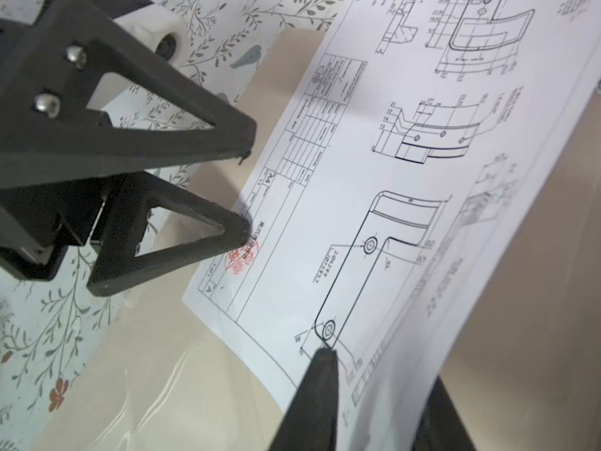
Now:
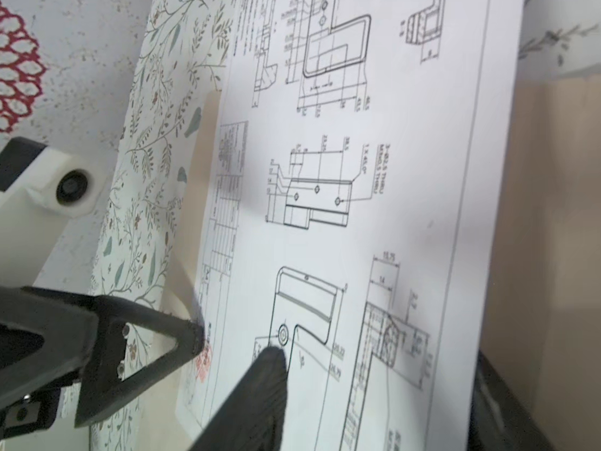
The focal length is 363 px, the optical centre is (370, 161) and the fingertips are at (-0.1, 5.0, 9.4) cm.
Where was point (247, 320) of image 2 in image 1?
[322, 227]
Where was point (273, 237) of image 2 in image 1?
[378, 165]
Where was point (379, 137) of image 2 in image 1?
[515, 86]
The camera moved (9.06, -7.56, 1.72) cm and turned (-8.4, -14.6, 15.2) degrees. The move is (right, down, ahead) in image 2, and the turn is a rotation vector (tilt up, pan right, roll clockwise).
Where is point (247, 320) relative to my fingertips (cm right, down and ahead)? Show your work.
In image 1: (322, 227)
Lens distortion: small
Corrected for the turn = (322, 227) rotated by (8.4, 14.6, -15.2) degrees = (426, 171)
Disparity in x = 426 - 247 = 179 px
Pixels from centre = 426 - 370 = 56 px
Depth = (focal length × move right - pixels from centre × move ahead) / disparity = (363 × 9.06 - 56 × 1.72) / 179 = (3288.78 - 96.32) / 179 = 3192.46 / 179 = 17.8 cm
Right of the camera ≈ -6.0 cm
Down from the camera ≈ 7.3 cm
Offset = (right, down, depth) - fingertips = (-6.0, 7.3, 17.8) - (-0.1, 5.0, 9.4) = (-5.9, 2.3, 8.4) cm
If I closed now, would that point be between the fingertips? no
